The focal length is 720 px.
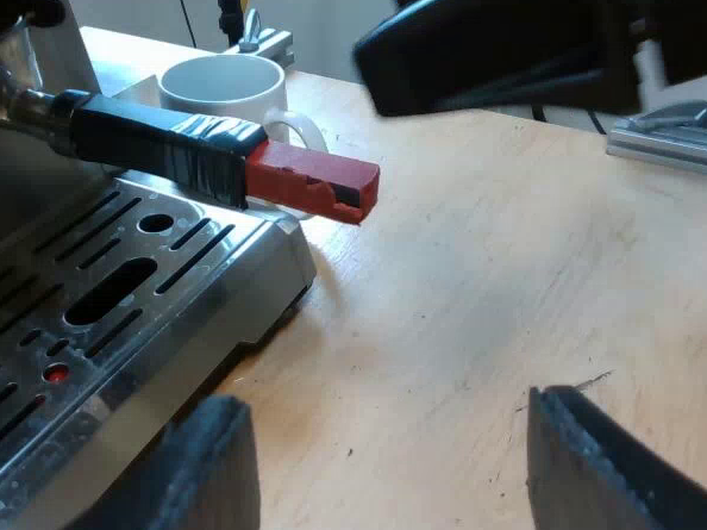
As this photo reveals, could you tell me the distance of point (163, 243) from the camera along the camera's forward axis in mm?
387

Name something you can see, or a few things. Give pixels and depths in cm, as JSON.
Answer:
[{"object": "drip tray", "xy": [110, 294], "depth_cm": 36.2}, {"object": "white mug", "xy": [223, 89], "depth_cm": 50.8}, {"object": "metal bracket", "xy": [675, 132], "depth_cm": 57.7}]

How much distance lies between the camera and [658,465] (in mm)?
88

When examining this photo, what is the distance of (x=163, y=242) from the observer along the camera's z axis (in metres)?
0.388

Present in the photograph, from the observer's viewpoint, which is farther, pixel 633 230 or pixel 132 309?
pixel 633 230

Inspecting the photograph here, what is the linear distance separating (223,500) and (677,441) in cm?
30.9

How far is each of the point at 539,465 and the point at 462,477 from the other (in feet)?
0.767

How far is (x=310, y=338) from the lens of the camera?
1.350 feet

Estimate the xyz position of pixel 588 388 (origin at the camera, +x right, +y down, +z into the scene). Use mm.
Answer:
(124, 65, 378)

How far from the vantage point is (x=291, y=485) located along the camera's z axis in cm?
33.1

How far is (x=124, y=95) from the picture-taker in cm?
48.2

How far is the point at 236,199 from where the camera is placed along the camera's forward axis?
0.892ft

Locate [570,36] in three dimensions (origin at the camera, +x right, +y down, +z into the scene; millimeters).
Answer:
(61, -64, 204)

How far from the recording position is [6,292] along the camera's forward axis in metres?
0.357

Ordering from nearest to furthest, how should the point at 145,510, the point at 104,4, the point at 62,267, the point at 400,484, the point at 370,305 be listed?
the point at 145,510
the point at 400,484
the point at 62,267
the point at 370,305
the point at 104,4

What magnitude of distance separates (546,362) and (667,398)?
6.3 cm

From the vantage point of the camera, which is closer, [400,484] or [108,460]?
[108,460]

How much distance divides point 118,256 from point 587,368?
0.257m
